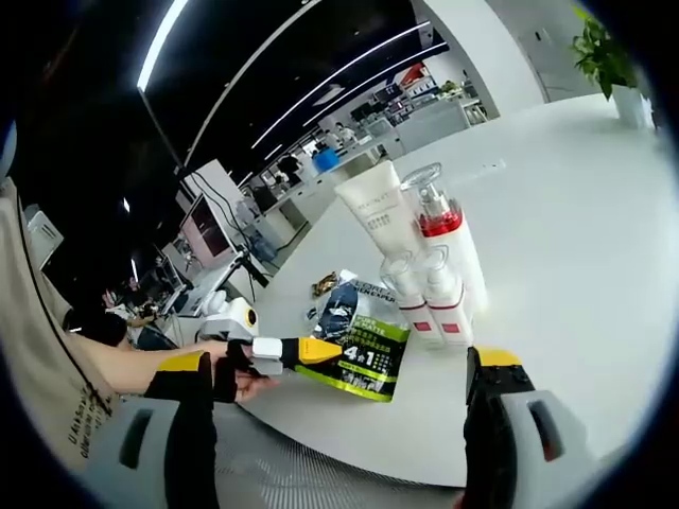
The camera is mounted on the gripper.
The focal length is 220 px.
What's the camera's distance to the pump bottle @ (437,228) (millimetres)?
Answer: roughly 167 millimetres
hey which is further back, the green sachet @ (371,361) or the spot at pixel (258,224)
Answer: the spot at pixel (258,224)
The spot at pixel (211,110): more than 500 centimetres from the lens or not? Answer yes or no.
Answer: no
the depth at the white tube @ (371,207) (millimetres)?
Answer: roughly 195 millimetres
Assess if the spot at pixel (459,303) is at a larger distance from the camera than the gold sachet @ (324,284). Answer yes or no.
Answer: no
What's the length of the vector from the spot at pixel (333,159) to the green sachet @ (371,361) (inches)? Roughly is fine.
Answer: roughly 112 inches
